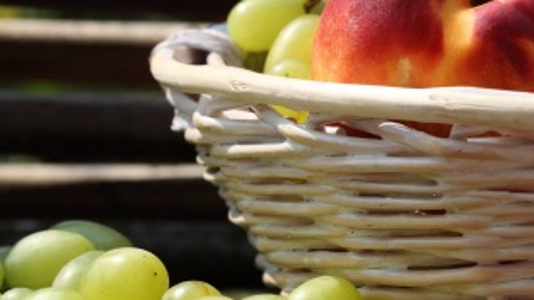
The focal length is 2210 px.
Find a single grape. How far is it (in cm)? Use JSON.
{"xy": [41, 258], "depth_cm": 54.3}
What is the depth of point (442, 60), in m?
0.51
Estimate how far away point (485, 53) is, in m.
0.50
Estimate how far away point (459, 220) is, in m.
0.48
